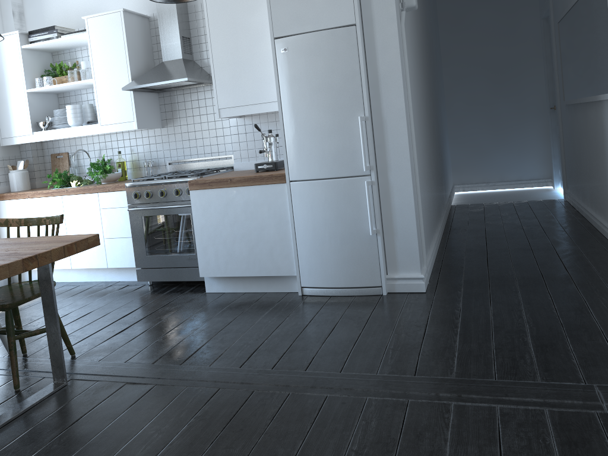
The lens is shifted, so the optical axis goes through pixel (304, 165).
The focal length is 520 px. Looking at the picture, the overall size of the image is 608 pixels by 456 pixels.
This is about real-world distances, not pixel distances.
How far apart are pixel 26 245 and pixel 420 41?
3.63 m

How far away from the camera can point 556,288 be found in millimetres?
3296

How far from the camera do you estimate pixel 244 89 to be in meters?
4.04

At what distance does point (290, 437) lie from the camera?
198cm

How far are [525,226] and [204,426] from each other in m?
4.00

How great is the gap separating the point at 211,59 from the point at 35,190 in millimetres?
2255

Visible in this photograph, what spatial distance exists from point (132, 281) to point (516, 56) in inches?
239

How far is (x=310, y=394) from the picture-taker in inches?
89.9

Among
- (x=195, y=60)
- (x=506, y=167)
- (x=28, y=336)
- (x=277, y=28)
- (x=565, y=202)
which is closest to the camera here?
(x=28, y=336)

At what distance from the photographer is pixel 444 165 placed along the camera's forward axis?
656 centimetres

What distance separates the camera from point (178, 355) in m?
2.86

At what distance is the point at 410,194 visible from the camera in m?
3.47

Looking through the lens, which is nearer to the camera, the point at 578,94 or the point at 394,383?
the point at 394,383

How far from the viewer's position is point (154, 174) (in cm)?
490

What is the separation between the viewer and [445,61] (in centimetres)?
792

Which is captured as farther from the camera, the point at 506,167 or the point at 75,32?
the point at 506,167

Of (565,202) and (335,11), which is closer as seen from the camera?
(335,11)

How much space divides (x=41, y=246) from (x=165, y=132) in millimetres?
2384

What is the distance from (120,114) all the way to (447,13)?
531 centimetres

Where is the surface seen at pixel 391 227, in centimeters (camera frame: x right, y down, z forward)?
(59, 42, 353)

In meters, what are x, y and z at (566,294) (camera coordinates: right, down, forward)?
(1.59, 0.78, 3.17)

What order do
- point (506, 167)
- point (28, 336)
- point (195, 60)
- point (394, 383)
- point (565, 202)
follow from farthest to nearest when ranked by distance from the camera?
1. point (506, 167)
2. point (565, 202)
3. point (195, 60)
4. point (28, 336)
5. point (394, 383)

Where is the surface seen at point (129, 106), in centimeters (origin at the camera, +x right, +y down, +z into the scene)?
(-153, -52, 456)
